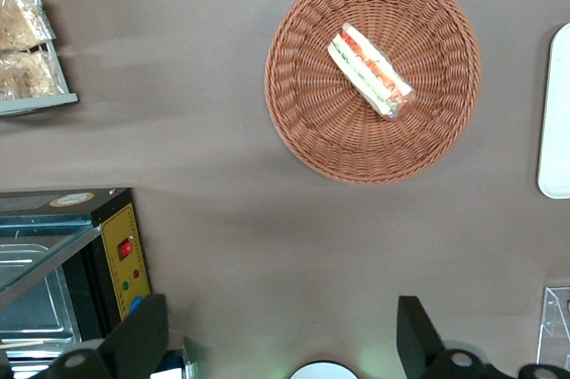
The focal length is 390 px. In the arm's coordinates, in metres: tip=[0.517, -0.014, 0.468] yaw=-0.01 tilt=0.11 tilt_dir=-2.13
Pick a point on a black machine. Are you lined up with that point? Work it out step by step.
Black machine: pixel (59, 263)
Where the gripper would land: (321, 134)
Gap right in the picture ≈ -0.309 m
Gap up in the picture ≈ -0.124 m
Picture right, in the arm's axes = (cos(yaw), sin(yaw)) = (cos(-0.01), sin(-0.01)) = (1.000, -0.010)
Picture up, in the arm's axes = (-sin(yaw), cos(yaw)) = (0.010, 1.000)
Move = gap right × picture right + gap up × picture up = -0.309 × (1.000, -0.010) + (-0.124) × (0.010, 1.000) = (-0.310, -0.121) m
Target = tip + move = (0.517, -0.014) + (-0.310, -0.121) = (0.207, -0.135) m
Distance to move = √((-0.310)² + (-0.121)²) = 0.333 m
Lined up (within 0.02 m)? 0.333 ≥ 0.02, so no
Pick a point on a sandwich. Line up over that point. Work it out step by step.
Sandwich: pixel (369, 71)
Where the gripper would land: (321, 134)
Gap right in the picture ≈ 0.064 m
Gap up in the picture ≈ 0.094 m
Picture right, in the arm's axes = (cos(yaw), sin(yaw)) = (cos(-0.01), sin(-0.01)) = (1.000, -0.010)
Picture up, in the arm's axes = (-sin(yaw), cos(yaw)) = (0.010, 1.000)
Move = gap right × picture right + gap up × picture up = 0.064 × (1.000, -0.010) + 0.094 × (0.010, 1.000) = (0.065, 0.093) m
Target = tip + move = (0.517, -0.014) + (0.065, 0.093) = (0.582, 0.079) m
Distance to move = √(0.065² + 0.093²) = 0.113 m
Lined up before the move (within 0.02 m)? 0.113 ≥ 0.02, so no
